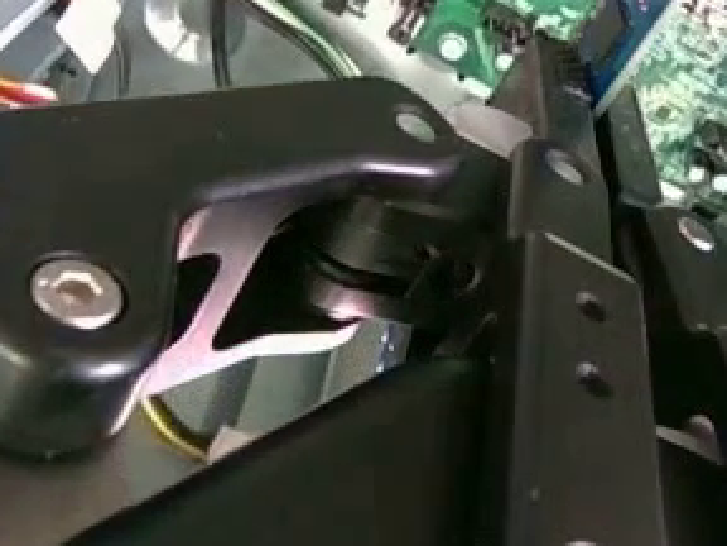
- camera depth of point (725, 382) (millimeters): 95
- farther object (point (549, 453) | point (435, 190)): point (435, 190)
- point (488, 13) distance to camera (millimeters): 276
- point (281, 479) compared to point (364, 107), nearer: point (281, 479)
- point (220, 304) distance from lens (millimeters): 101
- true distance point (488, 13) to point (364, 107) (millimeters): 175
